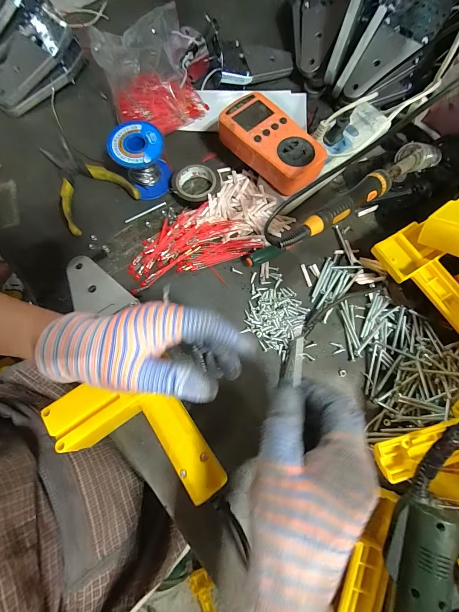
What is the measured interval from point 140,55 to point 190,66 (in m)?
0.07

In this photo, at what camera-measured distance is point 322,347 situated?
324 millimetres

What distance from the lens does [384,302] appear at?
0.33 m

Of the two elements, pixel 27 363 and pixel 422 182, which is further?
pixel 27 363

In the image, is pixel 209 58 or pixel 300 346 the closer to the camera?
pixel 300 346

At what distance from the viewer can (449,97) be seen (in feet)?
1.22

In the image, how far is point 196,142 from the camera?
40.4 cm

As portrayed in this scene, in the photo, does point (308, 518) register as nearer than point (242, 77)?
Yes

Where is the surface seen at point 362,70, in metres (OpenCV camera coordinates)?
(0.183, -0.323, 0.391)

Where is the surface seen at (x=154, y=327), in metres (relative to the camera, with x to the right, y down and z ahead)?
(-0.053, 0.015, 0.200)

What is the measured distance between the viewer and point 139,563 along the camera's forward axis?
1.131 ft

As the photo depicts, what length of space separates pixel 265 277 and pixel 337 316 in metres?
0.10

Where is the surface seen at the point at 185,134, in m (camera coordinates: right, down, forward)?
(-0.062, -0.245, 0.406)

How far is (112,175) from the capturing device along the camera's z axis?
36.2cm

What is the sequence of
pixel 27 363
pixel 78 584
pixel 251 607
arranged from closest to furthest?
1. pixel 251 607
2. pixel 78 584
3. pixel 27 363

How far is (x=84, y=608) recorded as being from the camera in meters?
0.29

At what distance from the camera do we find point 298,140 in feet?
1.06

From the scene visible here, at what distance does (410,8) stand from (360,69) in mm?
94

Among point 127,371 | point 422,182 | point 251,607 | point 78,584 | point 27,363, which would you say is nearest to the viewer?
point 251,607

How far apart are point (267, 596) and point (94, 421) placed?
0.578ft

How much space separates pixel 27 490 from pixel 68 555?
0.310ft

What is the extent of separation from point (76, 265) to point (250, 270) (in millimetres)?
204

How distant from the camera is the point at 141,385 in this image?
19.5cm
